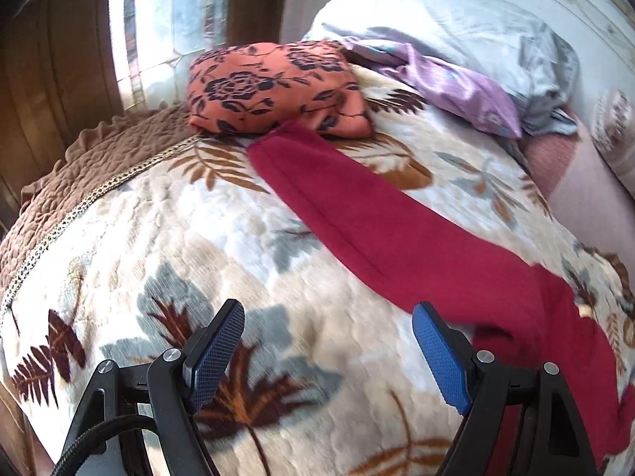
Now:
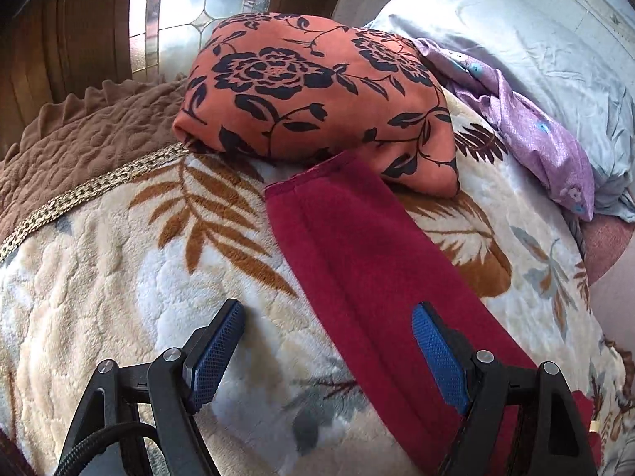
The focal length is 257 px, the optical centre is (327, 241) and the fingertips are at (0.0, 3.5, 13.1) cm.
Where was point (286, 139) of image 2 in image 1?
[253, 120]
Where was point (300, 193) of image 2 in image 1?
[265, 145]
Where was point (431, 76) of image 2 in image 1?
[343, 64]
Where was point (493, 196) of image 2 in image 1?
[415, 134]
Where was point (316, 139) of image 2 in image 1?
[270, 117]
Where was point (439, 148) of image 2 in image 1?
[351, 107]
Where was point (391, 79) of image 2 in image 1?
[312, 74]
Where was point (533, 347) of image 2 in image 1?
[466, 224]
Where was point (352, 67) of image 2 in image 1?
[286, 72]
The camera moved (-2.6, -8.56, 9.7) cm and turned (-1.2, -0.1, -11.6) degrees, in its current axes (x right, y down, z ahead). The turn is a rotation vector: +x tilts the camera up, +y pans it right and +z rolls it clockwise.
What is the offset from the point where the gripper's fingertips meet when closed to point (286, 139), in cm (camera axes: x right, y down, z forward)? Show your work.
Same point in image 1: (253, 120)
Lens distortion: too large to triangulate
Estimated depth ~ 14.1 cm
Right of the camera ~ -2.4 cm
Down from the camera ~ -6.0 cm
From the fingertips = (right, down, depth) - fingertips = (-2.4, -6.0, 14.1) - (0.0, 3.5, 13.1) = (-2.4, -9.5, 1.0) cm
Between the fingers? no
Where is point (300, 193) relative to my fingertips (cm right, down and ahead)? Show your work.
Same point in image 1: (265, 145)
Lens distortion: too large to triangulate
Estimated depth ~ 14.4 cm
Right of the camera = (x - centre x) * depth / focal length = (300 - 327) * 14.4 / 257 = -1.5 cm
Down from the camera = (y - centre y) * depth / focal length = (193 - 241) * 14.4 / 257 = -2.7 cm
From the fingertips = (right, down, depth) - fingertips = (-1.5, -2.7, 14.4) - (0.0, 3.5, 13.1) = (-1.5, -6.2, 1.3) cm
Between the fingers? no
